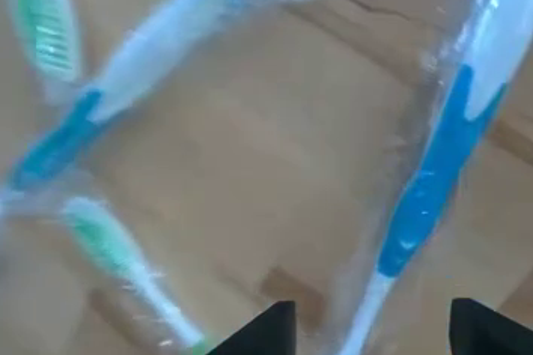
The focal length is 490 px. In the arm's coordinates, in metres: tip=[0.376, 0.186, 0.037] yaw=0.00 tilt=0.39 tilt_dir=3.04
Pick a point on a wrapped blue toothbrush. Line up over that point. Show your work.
Wrapped blue toothbrush: at (423, 205)
Going straight down, the gripper lands at: (417, 261)
Offset right in the image ≈ 0.001 m
Offset up in the image ≈ 0.017 m
Image right, in the arm's axes = (cos(yaw), sin(yaw)) = (cos(0.00), sin(0.00)) = (1.000, 0.000)
Image up, in the arm's axes = (-sin(yaw), cos(yaw)) = (0.000, 1.000)
Move = offset right × image right + offset up × image up = 0.001 × (1.000, 0.000) + 0.017 × (0.000, 1.000) = (0.001, 0.017) m
Goal = tip + move = (0.376, 0.186) + (0.001, 0.017) = (0.377, 0.203) m
Distance to move = √(0.001² + 0.017²) = 0.017 m
Lined up before the move (within 0.02 m)? 0.017 < 0.02, so yes
